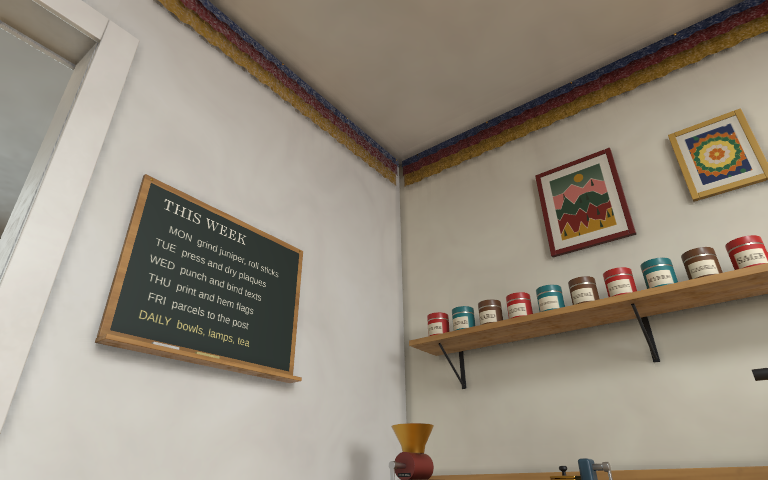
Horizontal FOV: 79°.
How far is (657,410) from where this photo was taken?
1409 mm

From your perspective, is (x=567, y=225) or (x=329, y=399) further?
(x=567, y=225)

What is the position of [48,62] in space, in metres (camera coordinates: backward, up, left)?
(-1.677, 0.640, 1.210)

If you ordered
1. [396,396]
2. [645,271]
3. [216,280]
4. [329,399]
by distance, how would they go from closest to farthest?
1. [216,280]
2. [645,271]
3. [329,399]
4. [396,396]

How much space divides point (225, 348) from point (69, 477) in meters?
0.45

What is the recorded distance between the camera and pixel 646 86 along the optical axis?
182.7cm

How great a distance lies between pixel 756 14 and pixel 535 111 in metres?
0.81

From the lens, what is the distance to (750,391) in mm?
1294

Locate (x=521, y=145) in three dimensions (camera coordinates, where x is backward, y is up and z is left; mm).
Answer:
(-2089, 425, -618)

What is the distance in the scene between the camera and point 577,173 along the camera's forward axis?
185.0 cm

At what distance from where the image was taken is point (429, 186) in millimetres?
2341

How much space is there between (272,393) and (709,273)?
1.33 m

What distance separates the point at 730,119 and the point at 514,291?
0.94m

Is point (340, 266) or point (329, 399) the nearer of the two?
point (329, 399)

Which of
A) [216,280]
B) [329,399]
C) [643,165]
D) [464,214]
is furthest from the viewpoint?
[464,214]

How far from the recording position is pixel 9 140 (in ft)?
6.56

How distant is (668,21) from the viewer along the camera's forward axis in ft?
5.82

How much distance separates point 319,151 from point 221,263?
0.77 m

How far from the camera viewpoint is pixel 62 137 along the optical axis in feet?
3.70

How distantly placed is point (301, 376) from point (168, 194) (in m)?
0.71

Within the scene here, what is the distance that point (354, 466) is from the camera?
1608 mm

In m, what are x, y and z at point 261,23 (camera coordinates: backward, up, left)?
(-1.766, 0.822, 0.465)

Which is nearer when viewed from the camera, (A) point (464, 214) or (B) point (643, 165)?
(B) point (643, 165)
